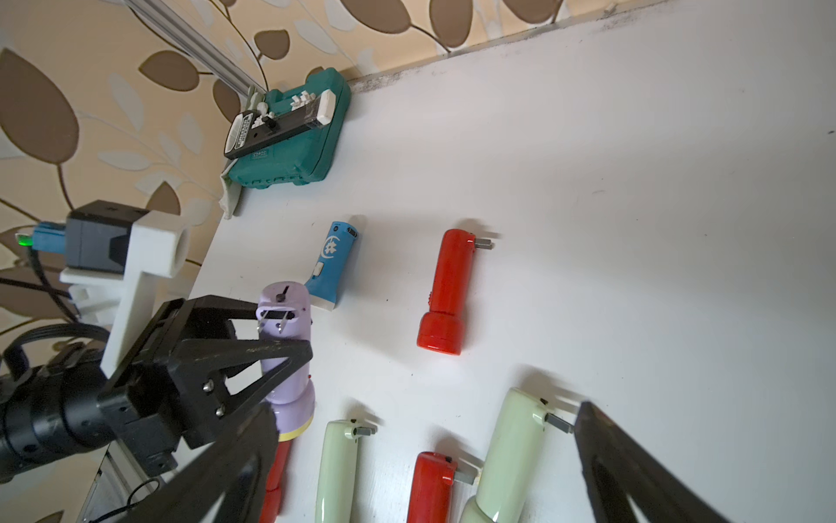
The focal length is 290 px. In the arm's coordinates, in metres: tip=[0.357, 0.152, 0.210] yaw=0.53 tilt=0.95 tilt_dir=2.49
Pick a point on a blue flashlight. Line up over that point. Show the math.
Blue flashlight: at (332, 263)
Spot straight below the gripper: (525, 403)
Gap right in the picture: about -0.236 m
Gap up in the picture: about 0.153 m
Picture right, in the arm's axes = (cos(yaw), sin(yaw)) = (cos(0.53), sin(0.53)) = (0.863, 0.506)
Picture up, in the arm's axes = (-sin(yaw), cos(yaw)) = (-0.506, 0.863)
Move = gap right * picture right + gap up * picture up = -0.236 * (0.863, 0.506) + 0.153 * (-0.506, 0.863) = (-0.281, 0.013) m
Target = tip + move = (0.357, 0.152) + (-0.281, 0.013) = (0.076, 0.165) m
Distance to move = sqrt((-0.281)^2 + 0.013^2) = 0.281 m
Lined up already (within 0.02 m)? 0.281 >= 0.02, so no
